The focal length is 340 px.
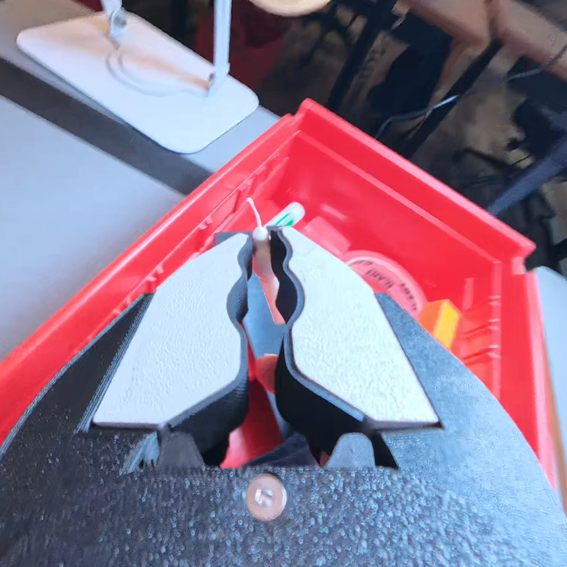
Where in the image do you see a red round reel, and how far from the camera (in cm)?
(387, 281), 32.0 cm

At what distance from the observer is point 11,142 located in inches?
10.21

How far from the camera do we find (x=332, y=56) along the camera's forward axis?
90.58 inches

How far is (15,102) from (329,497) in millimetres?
388

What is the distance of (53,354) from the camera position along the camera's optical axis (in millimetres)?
124

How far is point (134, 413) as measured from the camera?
0.07 meters

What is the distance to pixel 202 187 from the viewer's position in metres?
0.18

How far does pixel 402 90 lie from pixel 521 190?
160.0 cm

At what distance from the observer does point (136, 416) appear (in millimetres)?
65

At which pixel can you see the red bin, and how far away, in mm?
[426,199], 280 mm

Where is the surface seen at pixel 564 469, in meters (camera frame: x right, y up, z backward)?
(0.230, -0.151, -0.309)

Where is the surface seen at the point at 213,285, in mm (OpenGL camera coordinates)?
(-21, 0, -97)

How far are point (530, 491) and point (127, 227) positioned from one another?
275 mm

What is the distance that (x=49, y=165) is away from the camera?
0.863 feet

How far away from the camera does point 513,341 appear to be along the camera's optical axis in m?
0.23
